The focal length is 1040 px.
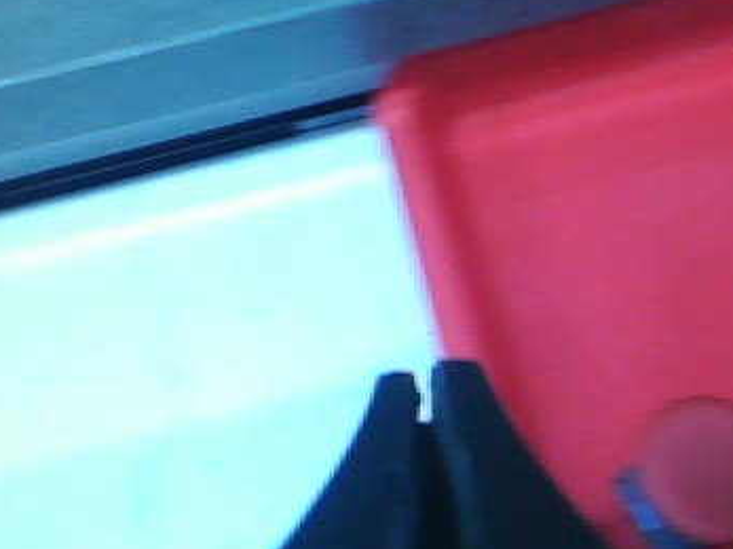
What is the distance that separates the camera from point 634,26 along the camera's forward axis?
37.6 centimetres

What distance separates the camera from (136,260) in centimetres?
40.9

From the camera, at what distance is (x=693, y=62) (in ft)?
1.28

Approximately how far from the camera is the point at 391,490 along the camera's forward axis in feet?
0.29

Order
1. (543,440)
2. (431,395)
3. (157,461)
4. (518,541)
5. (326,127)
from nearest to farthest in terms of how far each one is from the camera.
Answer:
(518,541) < (431,395) < (543,440) < (157,461) < (326,127)

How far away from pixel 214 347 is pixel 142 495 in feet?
0.18

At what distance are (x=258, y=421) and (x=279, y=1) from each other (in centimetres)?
14.9

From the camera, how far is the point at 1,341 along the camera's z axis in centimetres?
40.8

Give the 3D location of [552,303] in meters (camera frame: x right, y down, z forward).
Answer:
(0.067, 0.010, 0.375)

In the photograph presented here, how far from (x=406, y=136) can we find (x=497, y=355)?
85mm

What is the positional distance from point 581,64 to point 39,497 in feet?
0.83

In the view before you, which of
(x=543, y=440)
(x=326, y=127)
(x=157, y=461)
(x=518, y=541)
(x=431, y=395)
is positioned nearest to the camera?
(x=518, y=541)

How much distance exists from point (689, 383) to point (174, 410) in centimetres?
18.2

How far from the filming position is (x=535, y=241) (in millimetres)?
384

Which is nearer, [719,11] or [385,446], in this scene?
[385,446]

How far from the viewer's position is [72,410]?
394mm

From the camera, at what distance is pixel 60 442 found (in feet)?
1.28

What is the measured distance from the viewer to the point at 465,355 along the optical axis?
0.35 metres

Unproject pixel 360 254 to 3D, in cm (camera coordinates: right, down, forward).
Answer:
(-0.2, -0.8, 39.5)

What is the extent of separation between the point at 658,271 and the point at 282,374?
14.1cm

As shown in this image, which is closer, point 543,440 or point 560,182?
point 543,440

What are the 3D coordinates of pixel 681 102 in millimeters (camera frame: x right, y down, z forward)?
(121, -66, 392)

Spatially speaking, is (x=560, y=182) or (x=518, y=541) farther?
(x=560, y=182)
